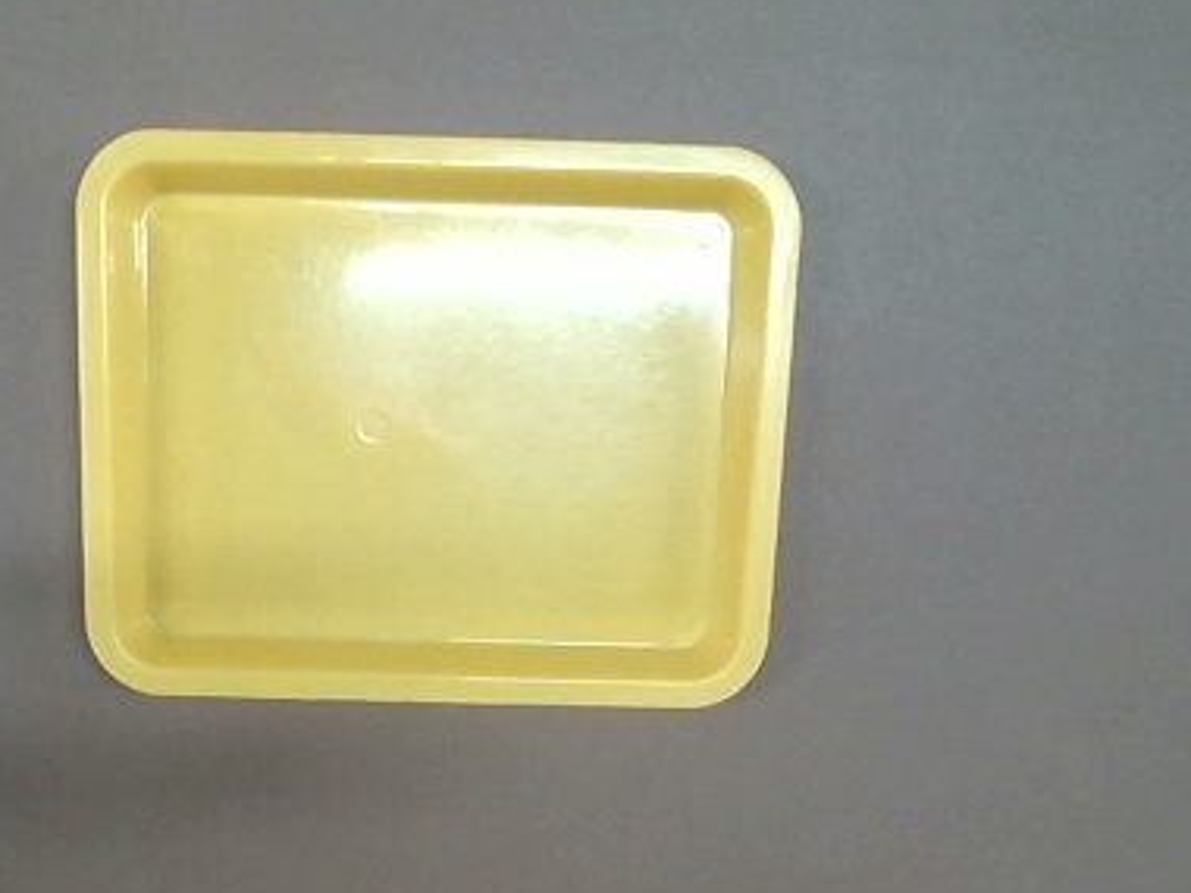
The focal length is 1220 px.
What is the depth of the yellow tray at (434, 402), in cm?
57.7
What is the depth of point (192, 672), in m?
0.59
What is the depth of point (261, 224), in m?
0.58
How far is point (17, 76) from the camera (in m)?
0.57
